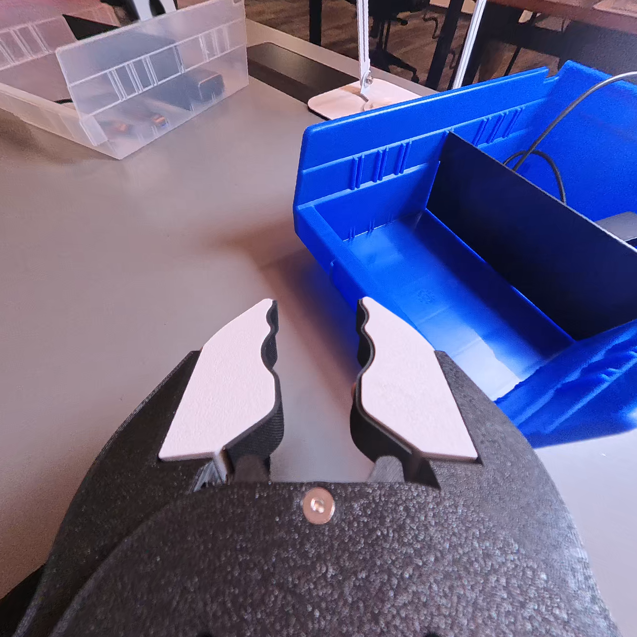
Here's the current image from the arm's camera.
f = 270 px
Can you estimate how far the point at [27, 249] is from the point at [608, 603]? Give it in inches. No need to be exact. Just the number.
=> 19
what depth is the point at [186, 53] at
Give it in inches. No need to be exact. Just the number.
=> 13
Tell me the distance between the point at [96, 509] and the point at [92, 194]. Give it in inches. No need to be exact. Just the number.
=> 14
